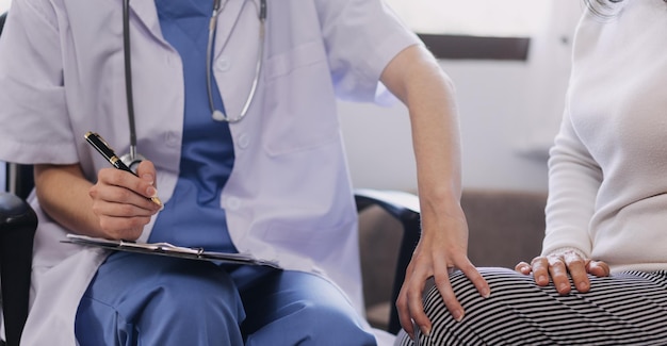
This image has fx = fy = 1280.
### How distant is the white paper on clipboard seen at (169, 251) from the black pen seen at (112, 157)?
Straight line: 0.15 metres.

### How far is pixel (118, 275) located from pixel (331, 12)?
About 0.53 metres, straight-line.

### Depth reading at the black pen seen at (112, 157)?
Close to 1.65 metres.

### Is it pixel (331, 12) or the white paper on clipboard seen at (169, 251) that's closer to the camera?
The white paper on clipboard seen at (169, 251) is closest.

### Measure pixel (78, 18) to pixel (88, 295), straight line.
0.40 metres

